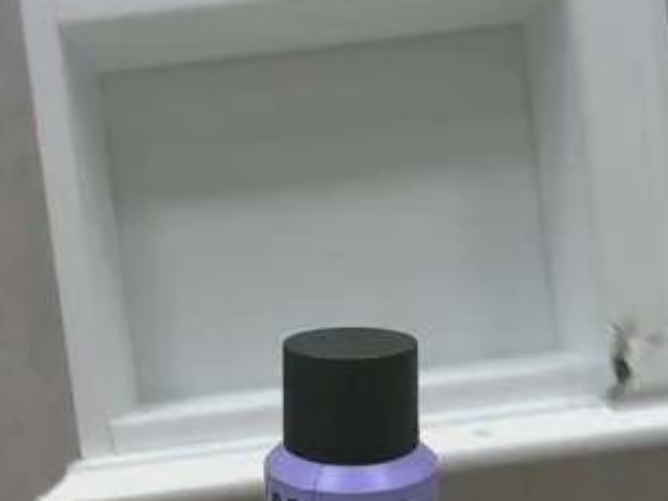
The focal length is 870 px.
The depth of the spot at (148, 141) is 0.536 m.
The range from the camera to the spot at (20, 99) is 0.543 m.
A string stretched from the spot at (148, 141) to the spot at (649, 466) would measure 0.372 m.
The spot at (372, 82) and the spot at (5, 245) are 0.249 m apart.
Along the camera's viewing axis, the spot at (5, 245) is 0.536 m out.
The camera sees the spot at (649, 466) at a depth of 0.533 m.
The spot at (352, 220) is at a depth of 0.541 m.
